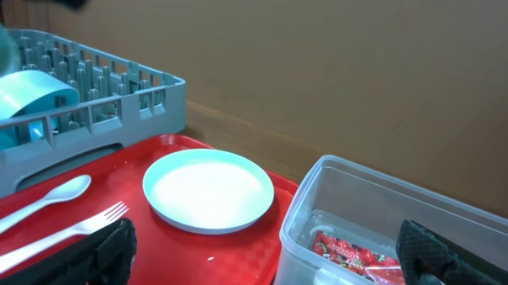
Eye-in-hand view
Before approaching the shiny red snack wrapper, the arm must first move 12.4 centimeters to the right and 20.4 centimeters down.
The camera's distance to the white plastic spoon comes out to 34.2 centimeters.
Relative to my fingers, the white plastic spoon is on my left.
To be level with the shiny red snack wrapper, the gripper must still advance 15.5 centimeters.
